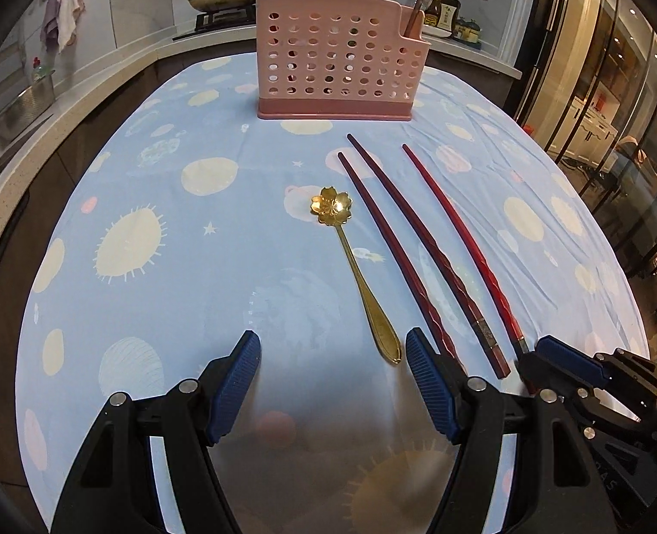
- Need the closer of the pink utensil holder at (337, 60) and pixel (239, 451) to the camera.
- Pixel (239, 451).
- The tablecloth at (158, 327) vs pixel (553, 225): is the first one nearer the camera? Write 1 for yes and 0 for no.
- 1
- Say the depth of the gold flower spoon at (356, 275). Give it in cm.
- Approximately 15.4 centimeters.
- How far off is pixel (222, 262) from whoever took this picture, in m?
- Approximately 0.152 meters.
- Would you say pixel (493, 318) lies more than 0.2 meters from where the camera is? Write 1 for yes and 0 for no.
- 0
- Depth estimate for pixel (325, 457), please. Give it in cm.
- Approximately 10.0 centimeters.
